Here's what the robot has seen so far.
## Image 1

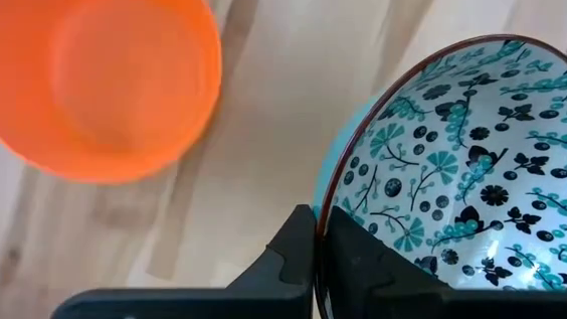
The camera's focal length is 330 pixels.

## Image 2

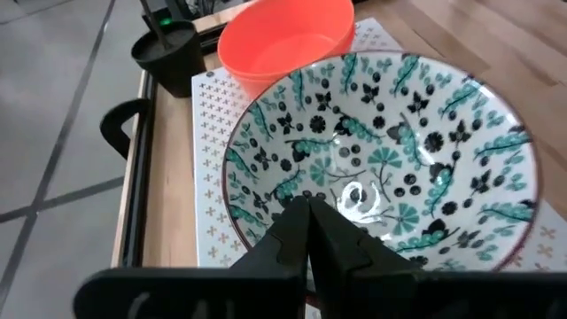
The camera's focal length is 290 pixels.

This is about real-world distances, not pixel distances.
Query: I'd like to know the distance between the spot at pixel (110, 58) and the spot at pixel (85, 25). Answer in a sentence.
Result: The spot at pixel (85, 25) lies at a distance from the spot at pixel (110, 58) of about 46 inches.
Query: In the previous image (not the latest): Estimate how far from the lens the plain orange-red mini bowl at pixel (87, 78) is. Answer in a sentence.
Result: Looking through the camera, the plain orange-red mini bowl at pixel (87, 78) is about 8 inches away.
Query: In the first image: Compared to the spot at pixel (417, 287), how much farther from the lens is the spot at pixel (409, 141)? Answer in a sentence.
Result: The difference in camera distance, the spot at pixel (409, 141) minus the spot at pixel (417, 287), is 3 inches.
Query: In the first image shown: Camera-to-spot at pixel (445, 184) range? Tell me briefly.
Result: The depth of the spot at pixel (445, 184) is 6 inches.
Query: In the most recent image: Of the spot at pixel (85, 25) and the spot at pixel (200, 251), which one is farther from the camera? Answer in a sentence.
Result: Of the spot at pixel (200, 251) and the spot at pixel (85, 25), the one sitting further away is the spot at pixel (85, 25).
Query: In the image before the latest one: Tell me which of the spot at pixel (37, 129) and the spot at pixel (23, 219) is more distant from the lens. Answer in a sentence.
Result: Seen from the camera, of the spot at pixel (37, 129) and the spot at pixel (23, 219) the further one is the spot at pixel (23, 219).
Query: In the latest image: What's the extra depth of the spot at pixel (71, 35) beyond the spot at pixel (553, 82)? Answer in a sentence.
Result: Along the optical axis, the spot at pixel (71, 35) is offset behind the spot at pixel (553, 82) by 115 inches.
